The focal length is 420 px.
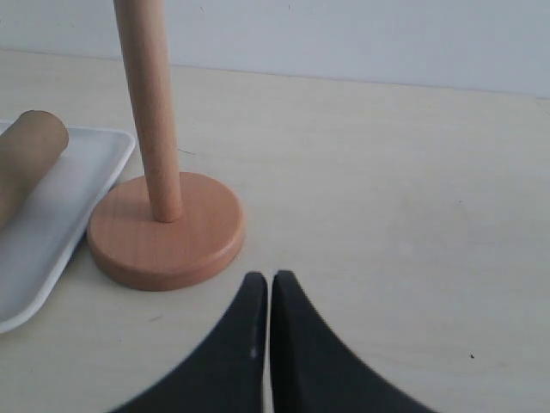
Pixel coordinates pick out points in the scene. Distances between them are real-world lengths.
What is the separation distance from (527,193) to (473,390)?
24.9 centimetres

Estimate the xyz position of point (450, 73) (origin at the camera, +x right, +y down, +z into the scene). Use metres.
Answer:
(0.259, -0.169, 0.625)

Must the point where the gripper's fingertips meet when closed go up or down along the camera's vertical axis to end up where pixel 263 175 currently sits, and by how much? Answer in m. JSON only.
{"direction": "up", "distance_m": 0.047}

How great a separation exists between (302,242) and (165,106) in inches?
6.49

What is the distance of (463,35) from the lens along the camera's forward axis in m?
0.590

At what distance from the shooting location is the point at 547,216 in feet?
1.358

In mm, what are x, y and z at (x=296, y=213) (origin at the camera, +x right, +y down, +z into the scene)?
(22, 23, 398)

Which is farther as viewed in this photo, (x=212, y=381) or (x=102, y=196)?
(x=102, y=196)

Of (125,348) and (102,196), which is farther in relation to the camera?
(102,196)

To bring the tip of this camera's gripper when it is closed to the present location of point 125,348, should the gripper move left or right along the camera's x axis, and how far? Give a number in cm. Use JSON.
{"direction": "left", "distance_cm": 9.8}

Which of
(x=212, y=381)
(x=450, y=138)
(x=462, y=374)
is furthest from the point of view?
(x=450, y=138)

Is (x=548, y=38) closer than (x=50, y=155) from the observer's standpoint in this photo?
No

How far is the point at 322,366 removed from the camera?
72 mm

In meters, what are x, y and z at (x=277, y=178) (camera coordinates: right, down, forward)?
(0.003, -0.011, 0.440)

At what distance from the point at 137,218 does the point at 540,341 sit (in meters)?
0.317

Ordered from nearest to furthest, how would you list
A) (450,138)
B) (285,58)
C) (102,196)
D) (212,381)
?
(212,381) < (102,196) < (450,138) < (285,58)

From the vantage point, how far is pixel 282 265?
1.136ft

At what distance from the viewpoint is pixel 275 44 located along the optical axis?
2.039 feet

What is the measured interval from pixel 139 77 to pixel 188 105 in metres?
0.301

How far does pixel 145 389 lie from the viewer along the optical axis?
0.262m

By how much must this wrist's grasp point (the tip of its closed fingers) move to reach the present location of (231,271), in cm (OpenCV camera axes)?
(-3.3, 3.4, 21.9)

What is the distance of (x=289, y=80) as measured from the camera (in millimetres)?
639

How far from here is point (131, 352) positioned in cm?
28.1

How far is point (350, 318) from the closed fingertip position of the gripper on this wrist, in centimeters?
20.7

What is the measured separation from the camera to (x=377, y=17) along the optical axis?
58.5 cm

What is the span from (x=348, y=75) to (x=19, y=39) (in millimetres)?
505

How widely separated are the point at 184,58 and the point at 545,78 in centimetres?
53.1
